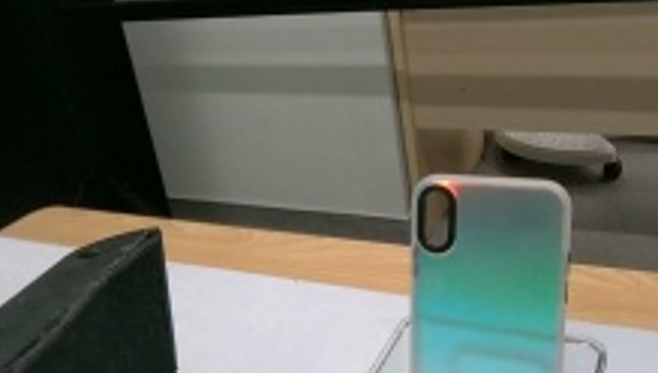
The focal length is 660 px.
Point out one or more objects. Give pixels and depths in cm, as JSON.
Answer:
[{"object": "phone case", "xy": [485, 323], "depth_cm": 29.6}]

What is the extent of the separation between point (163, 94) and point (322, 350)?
158.2 cm

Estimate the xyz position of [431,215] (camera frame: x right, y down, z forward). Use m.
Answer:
(0.048, 0.013, 0.302)

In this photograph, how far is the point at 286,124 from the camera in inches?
68.66

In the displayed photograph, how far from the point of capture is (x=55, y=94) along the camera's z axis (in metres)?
1.569

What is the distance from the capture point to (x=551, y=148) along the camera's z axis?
6.108ft

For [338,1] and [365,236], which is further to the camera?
[365,236]

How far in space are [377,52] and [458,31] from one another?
7.78 inches

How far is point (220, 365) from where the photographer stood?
434 mm

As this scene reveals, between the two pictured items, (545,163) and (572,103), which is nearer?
(572,103)

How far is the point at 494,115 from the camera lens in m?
1.500

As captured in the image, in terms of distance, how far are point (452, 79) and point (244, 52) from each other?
53.8 centimetres

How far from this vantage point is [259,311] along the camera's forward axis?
48.1 cm

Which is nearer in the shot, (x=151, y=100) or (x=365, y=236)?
(x=365, y=236)

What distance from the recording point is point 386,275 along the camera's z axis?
1.739 ft

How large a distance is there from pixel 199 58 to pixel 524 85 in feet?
2.797

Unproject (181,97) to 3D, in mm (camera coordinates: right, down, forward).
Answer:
(-398, -243, 1872)

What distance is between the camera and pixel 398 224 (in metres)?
1.731
